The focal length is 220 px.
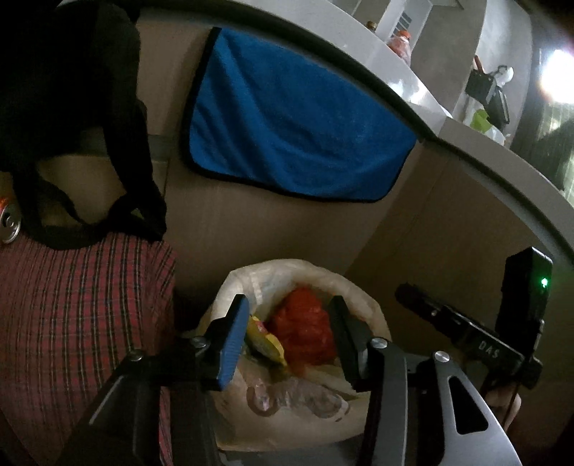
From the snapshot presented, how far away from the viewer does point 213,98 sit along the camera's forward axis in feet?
0.573

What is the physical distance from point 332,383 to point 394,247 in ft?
1.037

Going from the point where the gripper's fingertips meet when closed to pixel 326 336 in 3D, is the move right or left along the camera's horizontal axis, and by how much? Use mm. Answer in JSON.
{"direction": "right", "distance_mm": 49}

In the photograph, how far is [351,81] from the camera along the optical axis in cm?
22.9

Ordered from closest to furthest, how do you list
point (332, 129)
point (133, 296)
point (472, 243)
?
point (133, 296) < point (332, 129) < point (472, 243)

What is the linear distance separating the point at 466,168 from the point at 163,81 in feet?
1.508

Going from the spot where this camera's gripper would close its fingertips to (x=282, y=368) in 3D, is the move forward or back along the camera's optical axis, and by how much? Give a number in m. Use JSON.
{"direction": "forward", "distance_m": 0.068}

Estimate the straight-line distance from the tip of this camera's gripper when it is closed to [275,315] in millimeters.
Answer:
173

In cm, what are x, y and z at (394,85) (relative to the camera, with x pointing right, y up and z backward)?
(14.5, 21.3, -21.6)

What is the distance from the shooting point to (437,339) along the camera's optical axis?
1.019 ft

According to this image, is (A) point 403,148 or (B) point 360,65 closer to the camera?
(B) point 360,65

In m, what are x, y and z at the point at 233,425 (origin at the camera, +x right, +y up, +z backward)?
(-0.047, -0.159, -0.138)

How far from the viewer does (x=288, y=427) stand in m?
0.130

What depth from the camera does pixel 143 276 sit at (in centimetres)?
19.9

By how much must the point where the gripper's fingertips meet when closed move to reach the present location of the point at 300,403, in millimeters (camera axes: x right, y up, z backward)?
(11, -92, -8)

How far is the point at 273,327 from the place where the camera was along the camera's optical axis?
27.7cm

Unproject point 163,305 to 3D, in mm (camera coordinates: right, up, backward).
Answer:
(-153, -79, -233)

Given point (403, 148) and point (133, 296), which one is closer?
point (133, 296)

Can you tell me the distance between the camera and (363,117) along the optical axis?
253 millimetres

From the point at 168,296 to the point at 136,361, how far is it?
0.215 meters

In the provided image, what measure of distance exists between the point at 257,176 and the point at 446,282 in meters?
0.359

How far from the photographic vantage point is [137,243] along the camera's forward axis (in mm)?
221

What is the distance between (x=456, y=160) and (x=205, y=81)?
0.410m

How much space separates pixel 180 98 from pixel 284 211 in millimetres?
210

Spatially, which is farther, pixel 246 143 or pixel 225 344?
pixel 246 143

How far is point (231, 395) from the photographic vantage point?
14.3 centimetres

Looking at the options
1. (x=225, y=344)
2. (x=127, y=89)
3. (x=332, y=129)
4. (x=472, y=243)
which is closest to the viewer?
(x=225, y=344)
